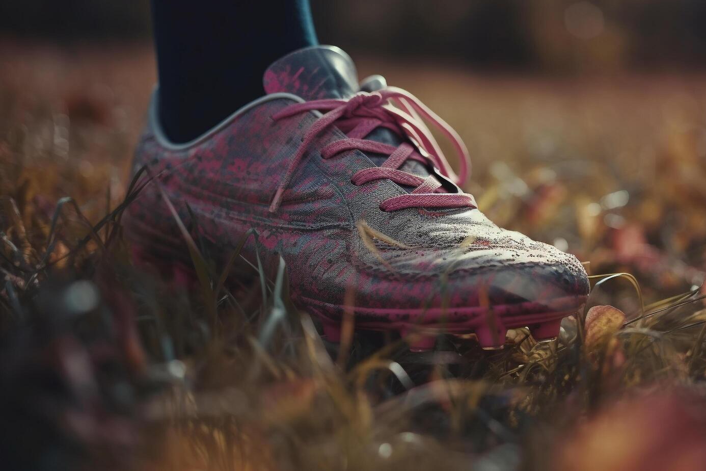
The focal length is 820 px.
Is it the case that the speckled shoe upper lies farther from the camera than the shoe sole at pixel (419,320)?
Yes
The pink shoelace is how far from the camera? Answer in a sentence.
It's roughly 21.0 inches from the lens.
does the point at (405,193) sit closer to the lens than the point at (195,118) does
Yes
